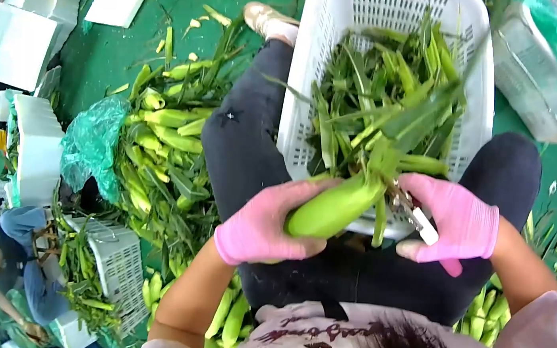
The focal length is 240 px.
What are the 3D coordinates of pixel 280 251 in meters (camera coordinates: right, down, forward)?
(0.001, 0.085, 0.257)

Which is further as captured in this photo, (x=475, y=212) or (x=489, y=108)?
(x=489, y=108)

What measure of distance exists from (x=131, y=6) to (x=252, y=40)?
837 mm

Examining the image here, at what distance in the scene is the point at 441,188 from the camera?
8.77 inches

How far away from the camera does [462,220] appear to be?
192 mm

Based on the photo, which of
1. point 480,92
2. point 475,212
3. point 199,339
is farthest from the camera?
point 480,92

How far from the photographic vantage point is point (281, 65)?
1.748 feet

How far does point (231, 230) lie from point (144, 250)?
3.156ft

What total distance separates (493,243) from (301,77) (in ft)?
1.431

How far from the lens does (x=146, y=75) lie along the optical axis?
33.50 inches

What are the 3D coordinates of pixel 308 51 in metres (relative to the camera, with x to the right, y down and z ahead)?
(0.061, -0.253, 0.459)

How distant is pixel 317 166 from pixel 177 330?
47.4 centimetres

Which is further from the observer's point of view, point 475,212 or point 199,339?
point 199,339

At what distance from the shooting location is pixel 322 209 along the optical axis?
0.827ft

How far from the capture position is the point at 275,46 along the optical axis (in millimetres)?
588

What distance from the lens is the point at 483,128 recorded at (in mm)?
354

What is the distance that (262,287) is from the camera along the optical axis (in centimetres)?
40.5

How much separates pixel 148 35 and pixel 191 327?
118.0 centimetres

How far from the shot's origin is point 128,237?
917 millimetres

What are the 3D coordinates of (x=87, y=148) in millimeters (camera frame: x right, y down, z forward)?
(-839, -91, 820)

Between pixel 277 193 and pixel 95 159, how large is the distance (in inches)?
39.46

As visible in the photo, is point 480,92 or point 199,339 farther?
point 480,92

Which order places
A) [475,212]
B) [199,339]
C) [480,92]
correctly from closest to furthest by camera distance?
[475,212], [199,339], [480,92]
